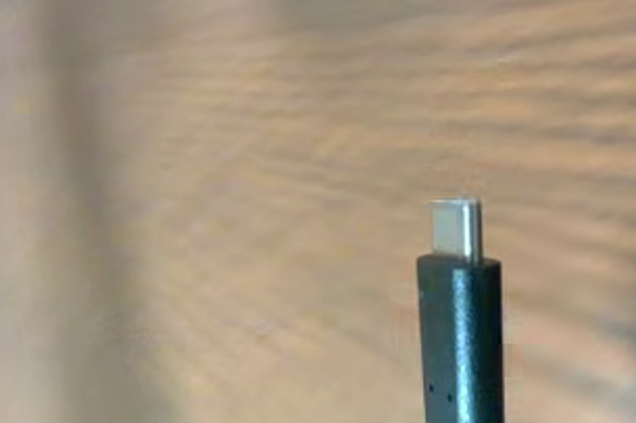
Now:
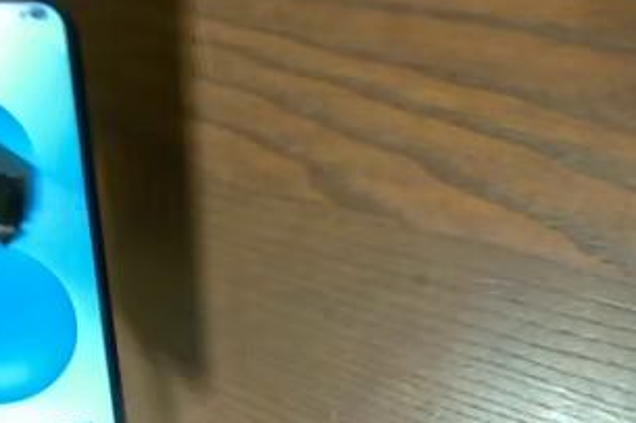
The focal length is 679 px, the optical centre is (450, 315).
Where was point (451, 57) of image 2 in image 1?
out of view
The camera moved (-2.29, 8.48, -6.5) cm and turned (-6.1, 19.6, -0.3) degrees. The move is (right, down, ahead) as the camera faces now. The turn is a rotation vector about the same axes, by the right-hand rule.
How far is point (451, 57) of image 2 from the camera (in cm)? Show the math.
Match in image 1: out of view, so can't triangulate
Depth by eye: about 19.6 cm
